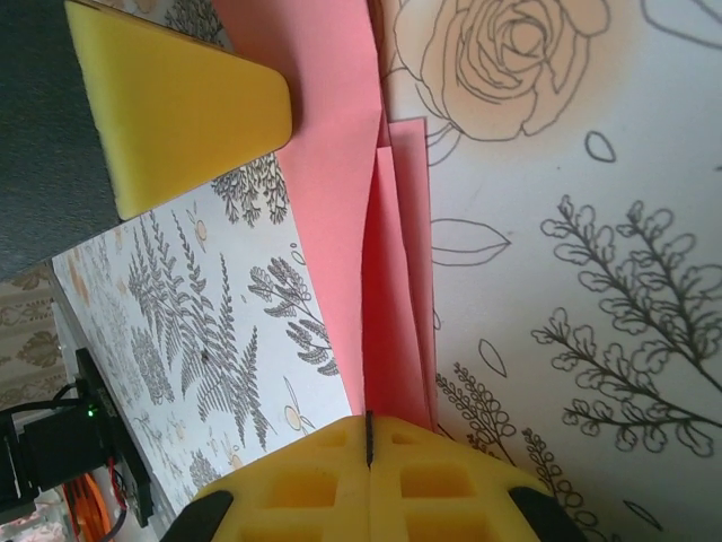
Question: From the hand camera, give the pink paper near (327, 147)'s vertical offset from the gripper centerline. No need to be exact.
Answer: Up by 6 centimetres.

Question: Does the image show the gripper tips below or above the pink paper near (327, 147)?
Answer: In the image, the gripper tips are below the pink paper near (327, 147).

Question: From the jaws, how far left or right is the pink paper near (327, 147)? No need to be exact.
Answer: Left by 1 centimetre.

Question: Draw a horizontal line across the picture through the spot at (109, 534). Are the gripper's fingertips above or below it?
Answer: The gripper's fingertips appear above the spot at (109, 534) in the picture.

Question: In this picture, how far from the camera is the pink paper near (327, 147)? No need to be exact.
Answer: 9 centimetres.

